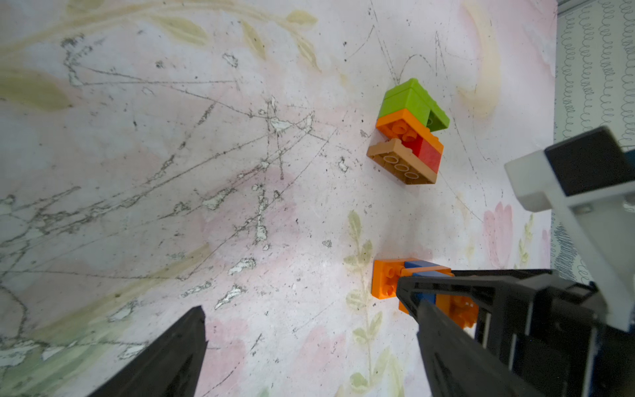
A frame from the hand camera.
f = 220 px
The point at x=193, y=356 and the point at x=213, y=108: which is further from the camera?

point at x=213, y=108

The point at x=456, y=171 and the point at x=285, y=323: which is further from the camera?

point at x=456, y=171

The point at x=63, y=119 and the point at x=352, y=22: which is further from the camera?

point at x=352, y=22

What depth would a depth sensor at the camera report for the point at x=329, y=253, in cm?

18.8

